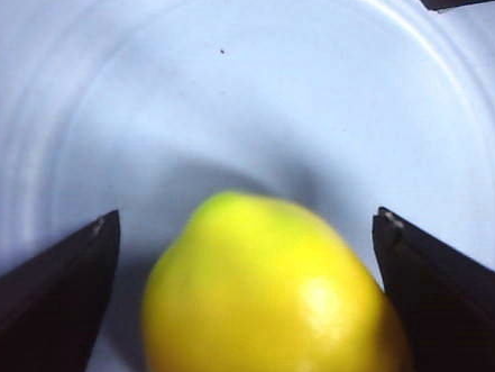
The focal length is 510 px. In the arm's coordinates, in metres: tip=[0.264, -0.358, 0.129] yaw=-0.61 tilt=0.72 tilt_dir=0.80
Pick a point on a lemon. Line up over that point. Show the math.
Lemon: pixel (273, 301)
Going straight down, the gripper lands at: (248, 226)
Offset right in the image: about 0.000 m
Offset up in the image: about -0.019 m
Image right, in the arm's axes = (cos(yaw), sin(yaw)) = (cos(-0.61), sin(-0.61)) = (0.820, -0.573)
Image up, in the arm's axes = (-sin(yaw), cos(yaw)) = (0.573, 0.820)
Move = offset right * image right + offset up * image up = 0.000 * (0.820, -0.573) + (-0.019) * (0.573, 0.820) = (-0.011, -0.016) m
New position = tip + move = (0.264, -0.358) + (-0.011, -0.016) = (0.253, -0.374) m
Distance to move = sqrt((-0.011)^2 + (-0.016)^2) = 0.019 m
Lined up before the move (within 0.02 m)? 0.019 < 0.02, so yes
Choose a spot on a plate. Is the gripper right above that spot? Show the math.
Plate: pixel (251, 23)
Going straight down, the gripper lands at: (248, 226)
Offset right in the image: about 0.003 m
Offset up in the image: about 0.069 m
Image right, in the arm's axes = (cos(yaw), sin(yaw)) = (cos(-0.61), sin(-0.61)) = (0.820, -0.573)
Image up, in the arm's axes = (-sin(yaw), cos(yaw)) = (0.573, 0.820)
Move = offset right * image right + offset up * image up = 0.003 * (0.820, -0.573) + 0.069 * (0.573, 0.820) = (0.042, 0.055) m
New position = tip + move = (0.264, -0.358) + (0.042, 0.055) = (0.306, -0.303) m
Distance to move = sqrt(0.042^2 + 0.055^2) = 0.069 m
Lined up (within 0.02 m)? 0.069 >= 0.02, so no
